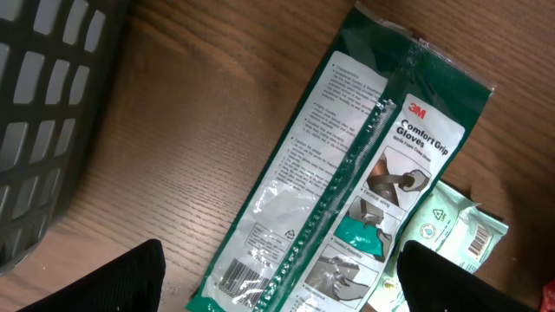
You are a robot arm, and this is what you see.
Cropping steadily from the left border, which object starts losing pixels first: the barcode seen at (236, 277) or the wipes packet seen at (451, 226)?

the barcode

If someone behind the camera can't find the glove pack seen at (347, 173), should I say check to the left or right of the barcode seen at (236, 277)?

right

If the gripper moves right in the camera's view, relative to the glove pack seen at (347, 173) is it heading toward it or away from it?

toward it

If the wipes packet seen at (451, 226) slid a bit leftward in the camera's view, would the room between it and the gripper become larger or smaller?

smaller

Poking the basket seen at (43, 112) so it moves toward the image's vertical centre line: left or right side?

left

